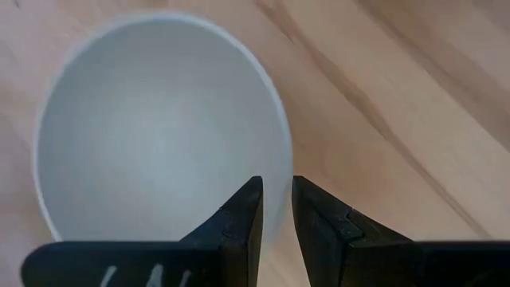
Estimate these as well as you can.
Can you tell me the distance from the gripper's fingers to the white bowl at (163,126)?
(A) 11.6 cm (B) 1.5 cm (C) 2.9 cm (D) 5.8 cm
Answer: (A) 11.6 cm
